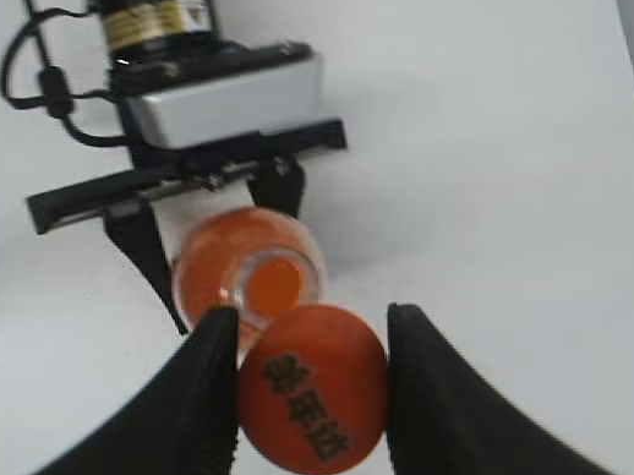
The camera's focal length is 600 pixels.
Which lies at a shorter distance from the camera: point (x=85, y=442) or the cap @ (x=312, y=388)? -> Point (x=85, y=442) is in front.
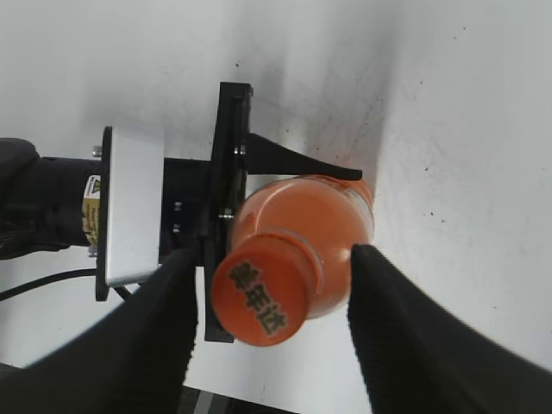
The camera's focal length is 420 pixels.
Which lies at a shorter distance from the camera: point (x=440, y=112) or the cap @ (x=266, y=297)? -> The cap @ (x=266, y=297) is in front.
